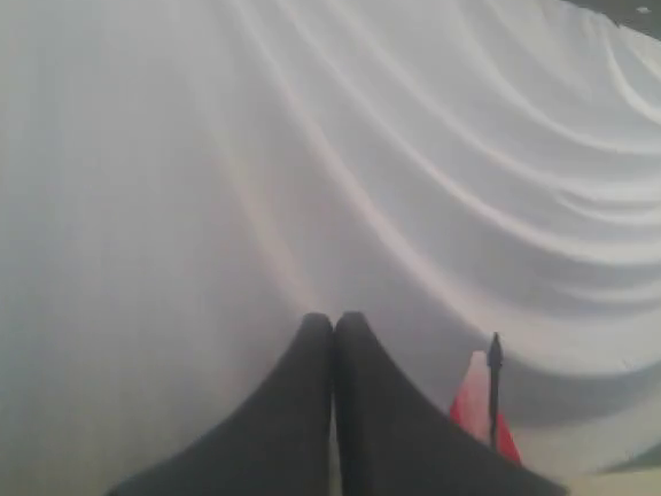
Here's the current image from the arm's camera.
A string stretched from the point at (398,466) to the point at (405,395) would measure 0.8 in.
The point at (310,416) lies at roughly 3.0 in from the camera.
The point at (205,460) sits 2.5 in from the camera.
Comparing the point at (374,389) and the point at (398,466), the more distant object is the point at (374,389).
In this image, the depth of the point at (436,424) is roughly 2.9 in.
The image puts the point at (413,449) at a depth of 2.6 in.
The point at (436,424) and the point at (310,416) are 0.6 in apart.
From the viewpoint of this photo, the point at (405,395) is 3.2 in away.
